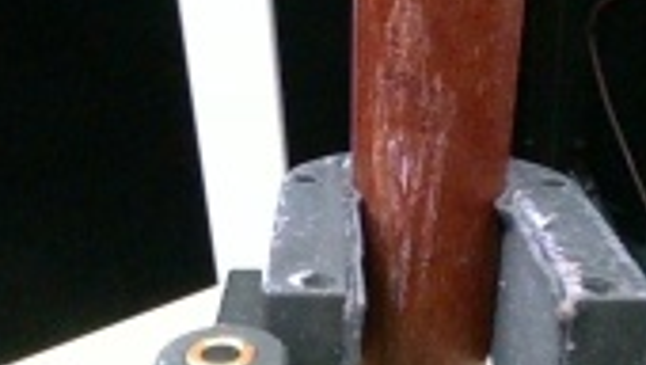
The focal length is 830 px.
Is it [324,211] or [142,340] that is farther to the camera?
[142,340]

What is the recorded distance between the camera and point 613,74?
4.704 ft

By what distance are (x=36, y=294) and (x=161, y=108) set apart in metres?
0.30

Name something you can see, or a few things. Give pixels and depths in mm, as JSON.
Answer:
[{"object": "red-brown wooden handle", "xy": [431, 89], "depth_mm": 84}]

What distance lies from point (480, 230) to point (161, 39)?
104.4cm

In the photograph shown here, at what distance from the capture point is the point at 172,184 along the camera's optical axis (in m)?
1.18

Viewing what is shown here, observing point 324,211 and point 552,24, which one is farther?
point 552,24

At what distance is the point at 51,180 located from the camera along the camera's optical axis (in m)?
1.09

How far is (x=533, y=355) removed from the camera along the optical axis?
0.08 meters

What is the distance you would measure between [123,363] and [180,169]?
60.4 centimetres

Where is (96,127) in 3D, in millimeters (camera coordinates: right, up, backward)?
(-296, 73, -1090)

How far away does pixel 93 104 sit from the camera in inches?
42.37

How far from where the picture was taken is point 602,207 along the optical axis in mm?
1541

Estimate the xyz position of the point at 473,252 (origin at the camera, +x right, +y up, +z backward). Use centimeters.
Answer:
(1.7, -0.8, -9.1)

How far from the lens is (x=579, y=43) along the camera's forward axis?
140.3cm

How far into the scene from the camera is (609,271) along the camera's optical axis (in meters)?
0.08

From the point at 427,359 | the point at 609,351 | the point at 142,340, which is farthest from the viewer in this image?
the point at 142,340
